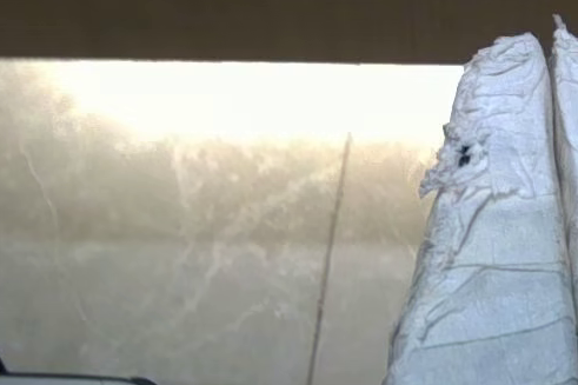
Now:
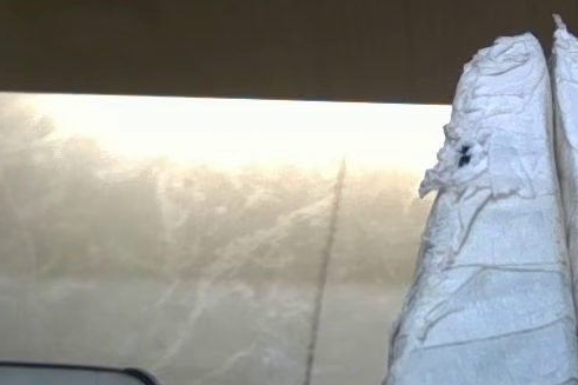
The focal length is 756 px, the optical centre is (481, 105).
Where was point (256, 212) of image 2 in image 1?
[267, 179]
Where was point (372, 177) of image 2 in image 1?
[377, 147]
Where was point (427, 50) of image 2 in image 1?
[427, 12]
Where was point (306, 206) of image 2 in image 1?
[315, 173]
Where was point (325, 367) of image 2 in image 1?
[334, 320]
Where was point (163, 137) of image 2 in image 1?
[177, 111]
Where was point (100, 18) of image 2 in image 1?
out of view
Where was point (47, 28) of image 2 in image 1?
out of view
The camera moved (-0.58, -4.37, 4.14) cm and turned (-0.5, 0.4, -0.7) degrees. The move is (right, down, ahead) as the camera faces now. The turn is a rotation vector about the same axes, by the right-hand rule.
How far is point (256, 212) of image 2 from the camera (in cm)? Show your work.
In image 1: (267, 179)
Lens distortion: small
With the camera's turn undone = (267, 179) rotated by (0.5, -0.4, 0.7) degrees = (261, 170)
Shift in y = 170 − 212 = -42 px
Pixels from centre = 170 − 105 = 65 px
Depth = (focal length × move down − pixels from centre × move ahead) / shift = (756 × (-4.37) − 65 × 4.14) / (-42) = (-3303.72 − 269.1) / (-42) = -3572.82 / (-42) = 85.1 cm
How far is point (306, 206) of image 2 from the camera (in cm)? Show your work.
In image 1: (315, 173)
Lens distortion: small
With the camera's turn undone = (315, 173) rotated by (0.5, -0.4, 0.7) degrees = (309, 164)
Shift in y = 164 − 206 = -42 px
Pixels from centre = 164 − 105 = 59 px
Depth = (focal length × move down − pixels from centre × move ahead) / shift = (756 × (-4.37) − 59 × 4.14) / (-42) = (-3303.72 − 244.26) / (-42) = -3547.98 / (-42) = 84.5 cm
